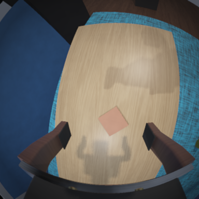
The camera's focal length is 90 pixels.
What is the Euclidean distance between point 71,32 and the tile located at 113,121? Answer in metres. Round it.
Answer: 1.26
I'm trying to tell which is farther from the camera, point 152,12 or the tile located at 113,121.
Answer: point 152,12
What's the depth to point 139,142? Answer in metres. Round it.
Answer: 0.18
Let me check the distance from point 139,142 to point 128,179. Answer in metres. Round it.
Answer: 0.13
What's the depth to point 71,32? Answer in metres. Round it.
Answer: 0.92
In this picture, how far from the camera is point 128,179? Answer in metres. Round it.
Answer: 0.18
